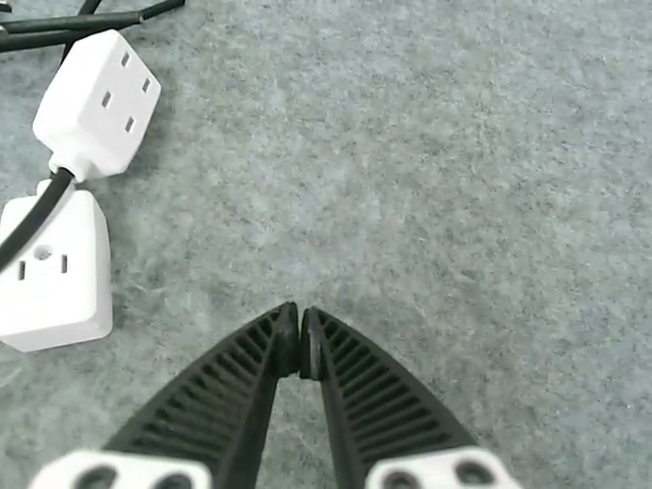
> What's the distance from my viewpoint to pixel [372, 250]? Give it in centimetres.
roughly 18.3cm
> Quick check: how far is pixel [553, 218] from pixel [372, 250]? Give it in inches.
roughly 3.2in
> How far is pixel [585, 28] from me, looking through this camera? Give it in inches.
roughly 9.7in
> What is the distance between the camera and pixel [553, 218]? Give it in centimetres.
roughly 19.9cm
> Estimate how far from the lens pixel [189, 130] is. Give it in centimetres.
roughly 19.3cm
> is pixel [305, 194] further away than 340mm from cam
no
